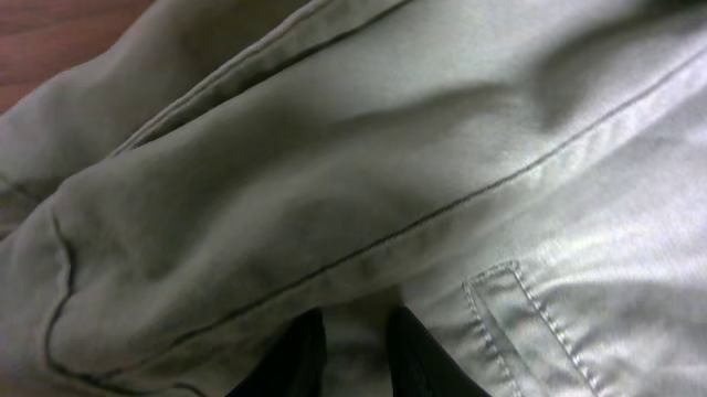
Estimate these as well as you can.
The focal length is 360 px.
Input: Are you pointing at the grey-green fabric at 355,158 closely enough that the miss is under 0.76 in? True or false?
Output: False.
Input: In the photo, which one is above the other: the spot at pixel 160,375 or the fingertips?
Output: The fingertips.
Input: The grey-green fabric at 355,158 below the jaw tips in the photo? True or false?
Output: False.
